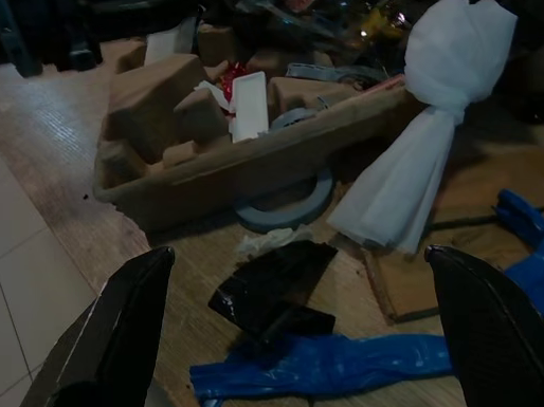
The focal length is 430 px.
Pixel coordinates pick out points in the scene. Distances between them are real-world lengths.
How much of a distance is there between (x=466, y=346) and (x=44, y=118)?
1.629ft

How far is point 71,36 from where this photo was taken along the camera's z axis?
241mm

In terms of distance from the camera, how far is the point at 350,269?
210 millimetres

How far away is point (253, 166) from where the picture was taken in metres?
0.242

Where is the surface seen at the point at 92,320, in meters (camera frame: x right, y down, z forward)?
(-0.032, 0.021, 0.077)

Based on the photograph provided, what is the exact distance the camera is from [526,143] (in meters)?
0.245

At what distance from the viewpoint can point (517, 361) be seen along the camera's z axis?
2.82 inches

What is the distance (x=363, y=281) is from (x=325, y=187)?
63mm

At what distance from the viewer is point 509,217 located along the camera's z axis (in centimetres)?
20.5

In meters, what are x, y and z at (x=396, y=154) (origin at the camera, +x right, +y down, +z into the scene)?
(0.060, -0.023, 0.207)

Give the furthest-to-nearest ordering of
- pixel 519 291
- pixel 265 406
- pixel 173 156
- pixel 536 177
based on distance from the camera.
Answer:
pixel 173 156 → pixel 536 177 → pixel 265 406 → pixel 519 291

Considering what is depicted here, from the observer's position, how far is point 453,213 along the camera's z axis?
0.703ft

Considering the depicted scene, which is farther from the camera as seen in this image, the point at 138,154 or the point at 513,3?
the point at 138,154

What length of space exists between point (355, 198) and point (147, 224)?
127 mm

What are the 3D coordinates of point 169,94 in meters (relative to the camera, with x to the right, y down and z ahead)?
(-0.077, -0.082, 0.320)

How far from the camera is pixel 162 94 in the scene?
1.034ft

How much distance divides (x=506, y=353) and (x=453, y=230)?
0.143 meters

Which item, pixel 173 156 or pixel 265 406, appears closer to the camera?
pixel 265 406

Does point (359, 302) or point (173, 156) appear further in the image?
point (173, 156)

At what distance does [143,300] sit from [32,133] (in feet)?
1.431

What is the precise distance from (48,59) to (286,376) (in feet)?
0.725

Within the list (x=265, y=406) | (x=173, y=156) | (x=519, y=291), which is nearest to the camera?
(x=519, y=291)

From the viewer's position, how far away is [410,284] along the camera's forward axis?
0.630 ft
